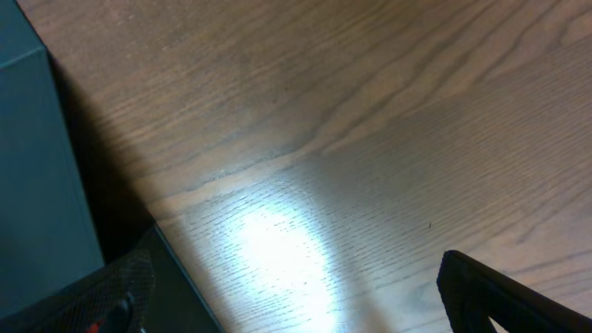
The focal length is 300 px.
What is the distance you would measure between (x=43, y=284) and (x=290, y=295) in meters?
0.210

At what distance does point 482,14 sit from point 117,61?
0.297 metres

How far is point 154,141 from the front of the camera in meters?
0.258

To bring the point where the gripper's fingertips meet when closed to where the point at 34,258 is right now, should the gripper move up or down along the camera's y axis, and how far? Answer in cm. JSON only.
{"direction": "down", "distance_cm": 3.0}

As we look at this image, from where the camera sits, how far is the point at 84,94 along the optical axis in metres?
0.243

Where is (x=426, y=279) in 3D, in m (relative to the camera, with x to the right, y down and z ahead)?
(0.143, 0.123, 0.320)

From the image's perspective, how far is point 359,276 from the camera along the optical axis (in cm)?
31.3

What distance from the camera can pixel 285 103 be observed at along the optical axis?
255 mm

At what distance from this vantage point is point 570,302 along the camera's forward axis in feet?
1.111

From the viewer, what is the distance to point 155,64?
0.239 meters

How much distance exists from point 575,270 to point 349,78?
33.1cm

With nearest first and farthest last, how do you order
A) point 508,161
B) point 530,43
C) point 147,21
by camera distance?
point 147,21, point 530,43, point 508,161

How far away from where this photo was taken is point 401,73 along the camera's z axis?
253 mm

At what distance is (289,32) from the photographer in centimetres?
23.8

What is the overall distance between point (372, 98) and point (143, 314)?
226mm

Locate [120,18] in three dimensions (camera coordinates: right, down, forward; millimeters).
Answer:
(-132, -113, 227)

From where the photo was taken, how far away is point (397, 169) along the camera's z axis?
279 mm

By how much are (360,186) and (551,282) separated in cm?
25.3

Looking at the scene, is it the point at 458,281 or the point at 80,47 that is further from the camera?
the point at 80,47

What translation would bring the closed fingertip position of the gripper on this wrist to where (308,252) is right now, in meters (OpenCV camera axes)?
(0.015, 0.053, 0.206)

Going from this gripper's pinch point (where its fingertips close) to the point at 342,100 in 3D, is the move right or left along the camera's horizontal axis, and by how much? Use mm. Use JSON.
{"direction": "right", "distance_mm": 42}

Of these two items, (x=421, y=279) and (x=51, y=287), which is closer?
(x=51, y=287)

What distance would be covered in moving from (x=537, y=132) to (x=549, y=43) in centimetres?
7.8

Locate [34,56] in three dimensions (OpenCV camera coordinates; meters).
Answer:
(-0.200, -0.084, 0.229)

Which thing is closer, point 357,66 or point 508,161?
point 357,66

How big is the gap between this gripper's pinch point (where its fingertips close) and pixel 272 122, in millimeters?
180

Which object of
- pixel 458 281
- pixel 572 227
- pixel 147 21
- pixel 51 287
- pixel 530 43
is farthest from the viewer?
pixel 572 227
